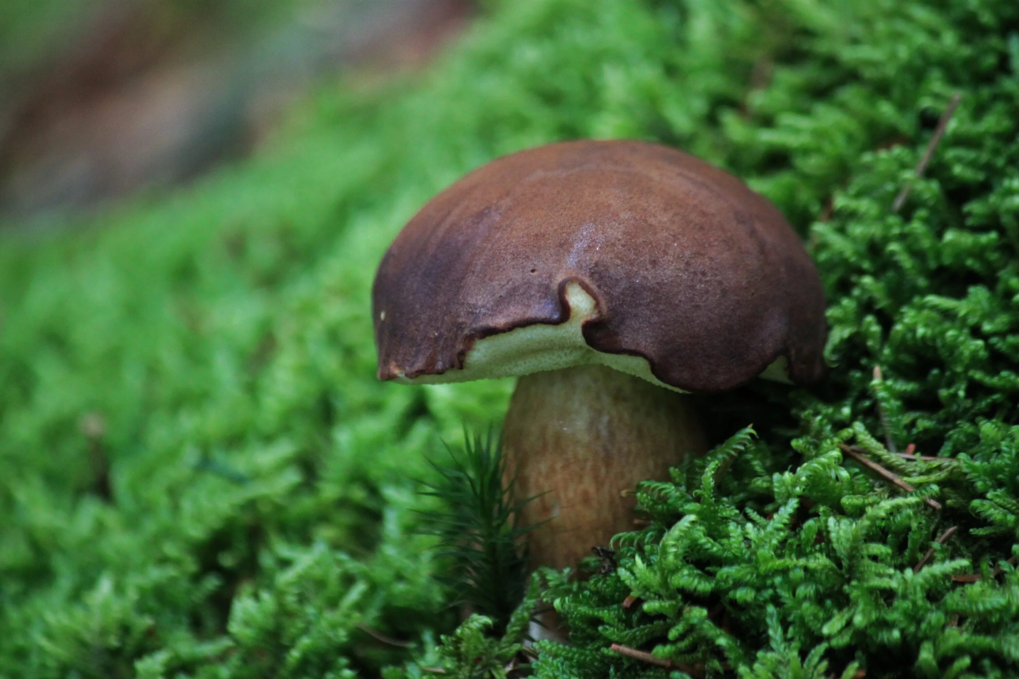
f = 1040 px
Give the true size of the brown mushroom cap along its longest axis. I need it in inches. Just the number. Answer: 2.7
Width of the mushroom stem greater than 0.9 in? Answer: Yes
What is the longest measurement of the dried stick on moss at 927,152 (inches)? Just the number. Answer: 1.1
